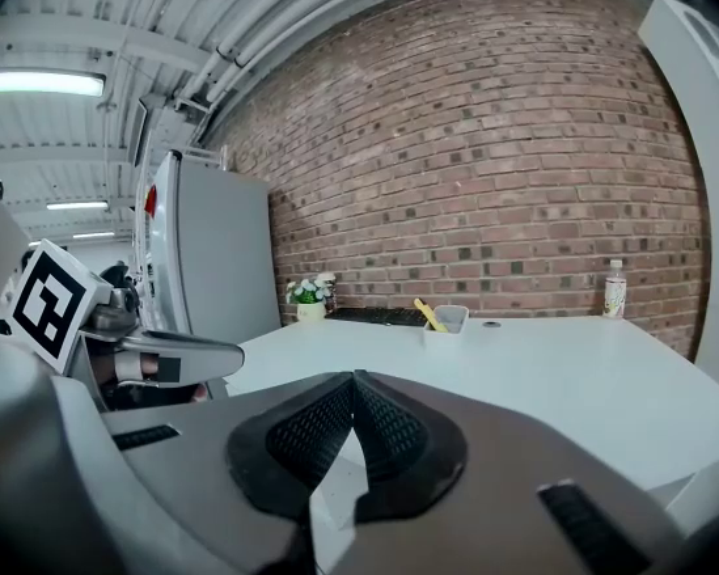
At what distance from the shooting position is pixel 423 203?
2.214 feet

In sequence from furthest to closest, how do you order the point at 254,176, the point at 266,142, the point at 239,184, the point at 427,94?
the point at 254,176 > the point at 266,142 > the point at 239,184 > the point at 427,94

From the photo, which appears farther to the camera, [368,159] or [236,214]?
[236,214]

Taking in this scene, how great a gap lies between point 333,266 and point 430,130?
0.71m

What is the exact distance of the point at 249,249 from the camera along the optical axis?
0.91 meters

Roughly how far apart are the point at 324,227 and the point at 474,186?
658 mm

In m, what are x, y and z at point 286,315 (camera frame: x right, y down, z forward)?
(-0.441, 0.169, 1.153)

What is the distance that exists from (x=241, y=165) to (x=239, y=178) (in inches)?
22.44

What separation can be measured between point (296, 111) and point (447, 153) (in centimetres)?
90.8

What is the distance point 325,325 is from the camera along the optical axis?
75.4 cm

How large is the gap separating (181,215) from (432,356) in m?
1.01

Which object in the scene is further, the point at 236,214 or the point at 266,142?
the point at 266,142

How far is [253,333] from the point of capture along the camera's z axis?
921 mm

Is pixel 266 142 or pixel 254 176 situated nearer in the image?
pixel 266 142

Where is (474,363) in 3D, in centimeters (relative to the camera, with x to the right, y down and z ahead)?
(25.1, 16.8, 39.0)

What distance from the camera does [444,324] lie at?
0.48 metres

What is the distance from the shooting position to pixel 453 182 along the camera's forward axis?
23.95 inches

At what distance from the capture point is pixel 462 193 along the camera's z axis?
0.60 m

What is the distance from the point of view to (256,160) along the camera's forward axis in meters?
1.09

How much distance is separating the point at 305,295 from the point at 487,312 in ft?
2.25

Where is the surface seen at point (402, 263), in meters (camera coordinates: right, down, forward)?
(0.168, -0.091, 0.758)

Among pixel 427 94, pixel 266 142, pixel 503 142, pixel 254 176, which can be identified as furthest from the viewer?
pixel 254 176

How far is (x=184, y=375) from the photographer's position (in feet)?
0.37
